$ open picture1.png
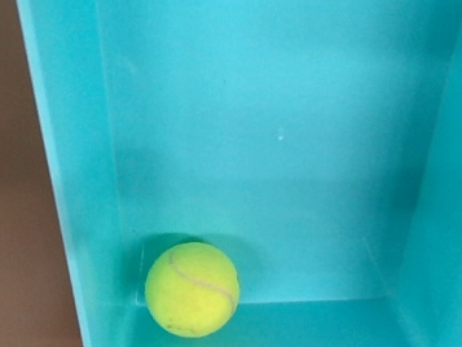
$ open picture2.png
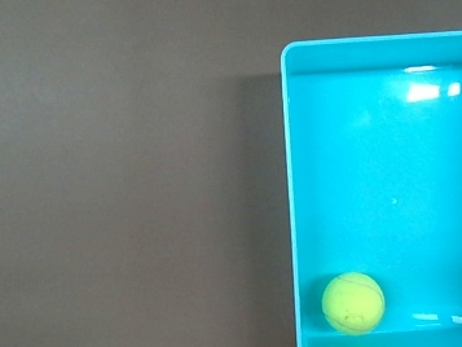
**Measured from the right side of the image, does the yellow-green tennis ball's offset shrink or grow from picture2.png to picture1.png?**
grow

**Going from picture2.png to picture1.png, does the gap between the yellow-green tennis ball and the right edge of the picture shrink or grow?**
grow

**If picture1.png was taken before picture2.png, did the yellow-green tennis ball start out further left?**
yes

